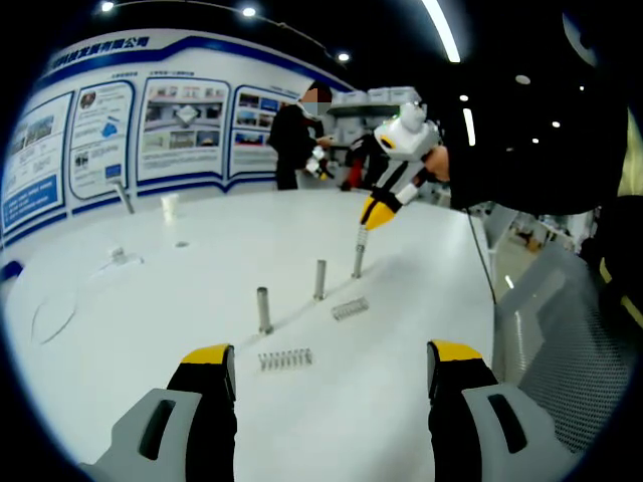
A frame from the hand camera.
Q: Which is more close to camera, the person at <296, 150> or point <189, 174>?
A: The person at <296, 150>
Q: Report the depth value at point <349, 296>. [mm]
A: About 310 mm
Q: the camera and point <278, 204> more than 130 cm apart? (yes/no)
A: No
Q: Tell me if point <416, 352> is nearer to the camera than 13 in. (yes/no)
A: Yes
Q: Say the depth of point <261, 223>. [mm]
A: About 613 mm
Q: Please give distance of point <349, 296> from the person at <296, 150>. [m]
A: About 1.340 m
